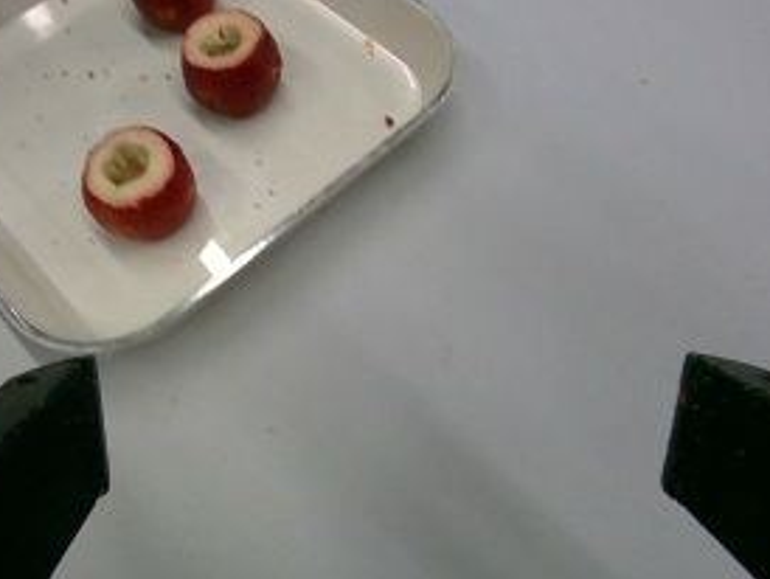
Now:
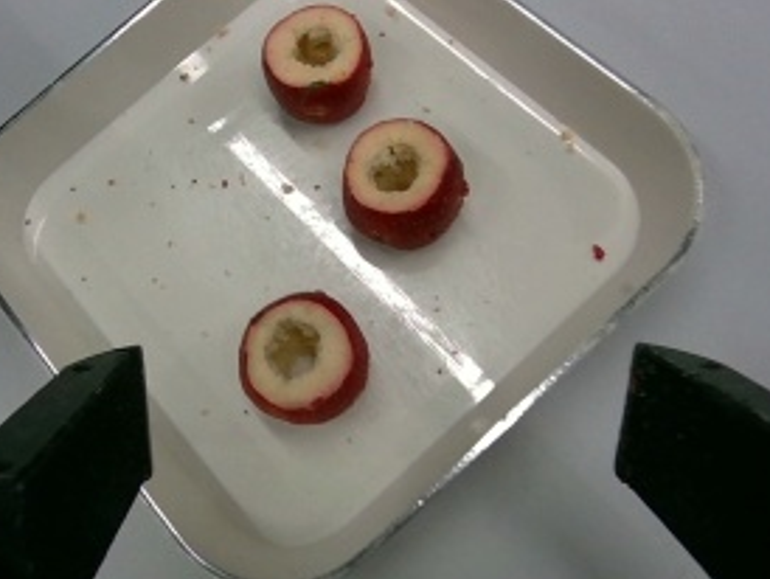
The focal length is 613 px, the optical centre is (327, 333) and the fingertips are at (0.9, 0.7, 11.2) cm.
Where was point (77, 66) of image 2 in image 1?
out of view
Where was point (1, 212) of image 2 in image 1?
out of view
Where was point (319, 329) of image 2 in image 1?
[149, 148]
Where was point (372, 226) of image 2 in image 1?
[203, 87]
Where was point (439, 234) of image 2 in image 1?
[263, 106]
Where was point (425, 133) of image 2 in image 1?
[247, 19]
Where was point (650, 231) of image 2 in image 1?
[424, 99]
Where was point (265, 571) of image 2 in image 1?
[86, 341]
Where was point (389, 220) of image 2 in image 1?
[214, 77]
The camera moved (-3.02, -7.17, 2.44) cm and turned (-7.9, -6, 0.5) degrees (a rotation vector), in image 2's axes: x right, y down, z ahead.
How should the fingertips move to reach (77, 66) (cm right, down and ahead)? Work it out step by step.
Match in image 1: out of view, so can't triangulate
Depth ≈ 17.1 cm
Right of the camera = (x − centre x) × depth ÷ focal length = (77 − 327) × 17.1 ÷ 613 = -7.0 cm
Down from the camera = (y − centre y) × depth ÷ focal length = (66 − 333) × 17.1 ÷ 613 = -7.4 cm
From the fingertips = (right, down, depth) − fingertips = (-7.0, -7.4, 17.1) − (0.9, 0.7, 11.2) = (-7.9, -8.1, 5.9) cm
Between the fingers? no
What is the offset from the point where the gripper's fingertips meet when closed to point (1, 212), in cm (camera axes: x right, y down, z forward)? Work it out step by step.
Match in image 1: out of view, so can't triangulate
Depth ≈ 17.4 cm
Right of the camera = (x − centre x) × depth ÷ focal length = (1 − 327) × 17.4 ÷ 613 = -9.3 cm
Down from the camera = (y − centre y) × depth ÷ focal length = (212 − 333) × 17.4 ÷ 613 = -3.4 cm
From the fingertips = (right, down, depth) − fingertips = (-9.3, -3.4, 17.4) − (0.9, 0.7, 11.2) = (-10.2, -4.1, 6.2) cm
Between the fingers? no
